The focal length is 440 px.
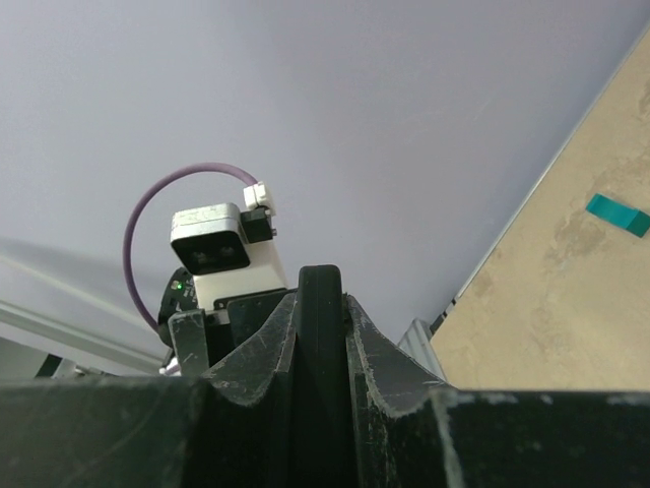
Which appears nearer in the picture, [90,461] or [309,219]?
[90,461]

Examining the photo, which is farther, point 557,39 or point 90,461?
point 557,39

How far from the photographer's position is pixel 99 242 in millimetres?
854

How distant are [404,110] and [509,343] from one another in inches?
15.26

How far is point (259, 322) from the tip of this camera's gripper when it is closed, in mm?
135

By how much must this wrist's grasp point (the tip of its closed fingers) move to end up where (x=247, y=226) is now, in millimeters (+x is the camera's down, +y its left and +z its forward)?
(-39, 46, 123)

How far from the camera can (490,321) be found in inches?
26.41

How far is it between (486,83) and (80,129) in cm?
67.8

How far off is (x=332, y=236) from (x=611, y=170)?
0.437 m

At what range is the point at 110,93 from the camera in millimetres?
723

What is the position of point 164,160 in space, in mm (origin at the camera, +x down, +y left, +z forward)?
(-145, 280, 767)

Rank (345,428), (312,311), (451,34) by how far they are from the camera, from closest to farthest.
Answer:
1. (345,428)
2. (312,311)
3. (451,34)

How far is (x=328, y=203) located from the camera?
0.777 metres

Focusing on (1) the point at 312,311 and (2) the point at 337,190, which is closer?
(1) the point at 312,311

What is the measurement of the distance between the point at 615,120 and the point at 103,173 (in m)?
0.818

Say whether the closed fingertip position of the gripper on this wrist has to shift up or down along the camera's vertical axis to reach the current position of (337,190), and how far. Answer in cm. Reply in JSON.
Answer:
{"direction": "up", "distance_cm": 12.0}

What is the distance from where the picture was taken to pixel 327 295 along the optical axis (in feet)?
0.418

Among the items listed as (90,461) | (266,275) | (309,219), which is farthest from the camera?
(309,219)

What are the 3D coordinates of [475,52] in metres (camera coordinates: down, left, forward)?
(-0.292, -0.230, 0.673)

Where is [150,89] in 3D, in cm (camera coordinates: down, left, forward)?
(-24.9, 28.3, 71.5)

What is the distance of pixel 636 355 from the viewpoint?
1.430 ft

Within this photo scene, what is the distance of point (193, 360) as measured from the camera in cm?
25.8

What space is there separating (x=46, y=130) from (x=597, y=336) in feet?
2.903

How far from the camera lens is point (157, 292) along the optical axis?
90.0cm

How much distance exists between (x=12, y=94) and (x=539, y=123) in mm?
875

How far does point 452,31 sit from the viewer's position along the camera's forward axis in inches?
26.01

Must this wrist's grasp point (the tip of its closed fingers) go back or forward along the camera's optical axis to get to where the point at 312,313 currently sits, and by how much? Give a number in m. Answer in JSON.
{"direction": "back", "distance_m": 0.026}
